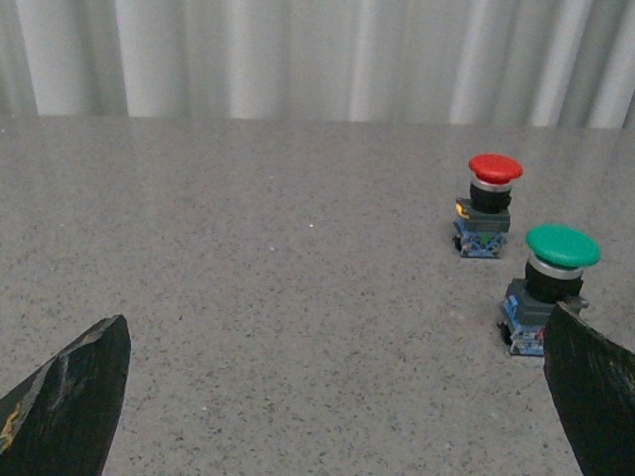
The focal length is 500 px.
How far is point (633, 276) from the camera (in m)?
0.377
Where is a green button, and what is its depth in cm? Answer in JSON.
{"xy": [563, 246], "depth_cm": 27.8}
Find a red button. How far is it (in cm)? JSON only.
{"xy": [497, 169], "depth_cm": 36.1}
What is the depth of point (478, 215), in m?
0.377
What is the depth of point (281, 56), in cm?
64.6
